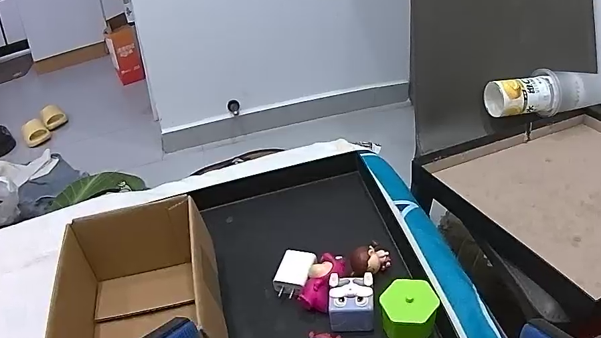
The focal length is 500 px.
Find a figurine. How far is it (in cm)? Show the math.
Location: (315, 290)
Endpoints: (308, 309), (336, 255)
Size in pixels = sqrt((336 - 308)^2 + (309 - 255)^2) = 61 px
True size ≈ 6.5 cm
Distance from the camera = focal length * true size / size in pixels = 500 * 6.5 / 61 = 53.3 cm
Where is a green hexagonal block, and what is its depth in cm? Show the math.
Location: (408, 305)
Endpoints: (381, 311), (435, 314)
Size in pixels = sqrt((435 - 381)^2 + (314 - 311)^2) = 54 px
True size ≈ 5.1 cm
Distance from the camera = focal length * true size / size in pixels = 500 * 5.1 / 54 = 47.2 cm
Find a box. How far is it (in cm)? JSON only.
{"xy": [122, 39], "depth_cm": 199.1}
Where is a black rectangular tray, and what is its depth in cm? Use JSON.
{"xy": [322, 205], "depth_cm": 65.1}
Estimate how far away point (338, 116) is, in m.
1.807
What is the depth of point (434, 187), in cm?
68.4
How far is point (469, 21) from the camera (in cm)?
79.4
